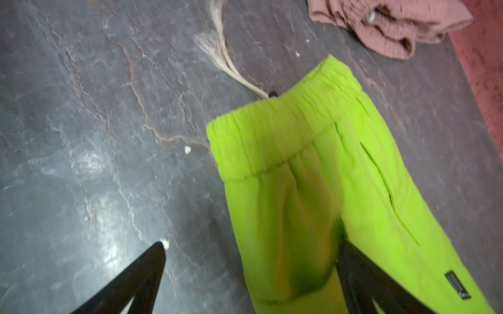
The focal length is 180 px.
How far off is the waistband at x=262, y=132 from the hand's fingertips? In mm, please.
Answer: approx 76 millimetres
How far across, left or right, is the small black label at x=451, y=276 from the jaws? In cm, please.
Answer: Probably 24.7 centimetres right.
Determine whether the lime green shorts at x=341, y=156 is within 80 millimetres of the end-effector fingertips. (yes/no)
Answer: no
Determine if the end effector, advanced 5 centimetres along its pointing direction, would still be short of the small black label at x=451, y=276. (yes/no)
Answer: yes
